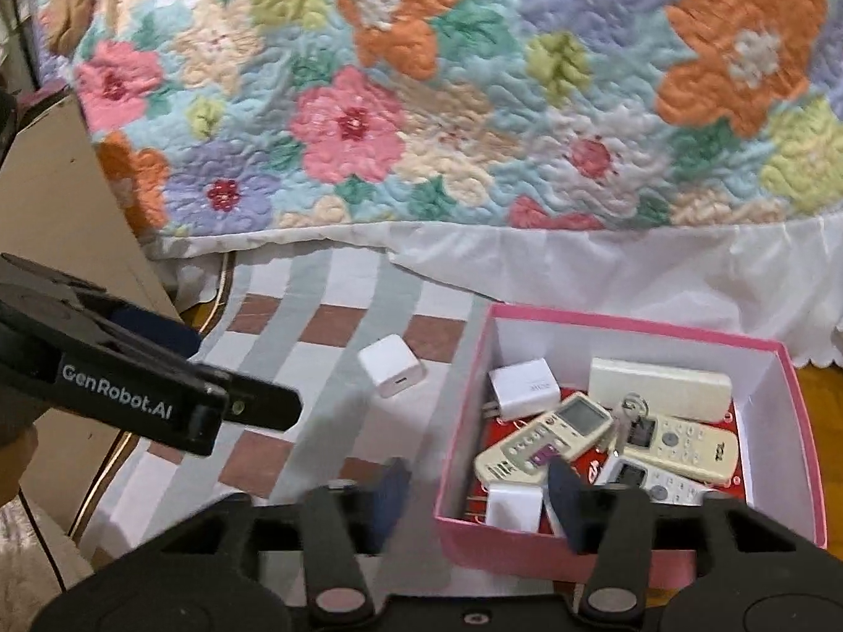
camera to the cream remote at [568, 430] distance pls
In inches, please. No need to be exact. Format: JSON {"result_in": 16}
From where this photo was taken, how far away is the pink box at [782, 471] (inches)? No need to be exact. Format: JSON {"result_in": 13}
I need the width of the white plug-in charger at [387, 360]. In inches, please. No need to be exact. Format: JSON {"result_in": 2}
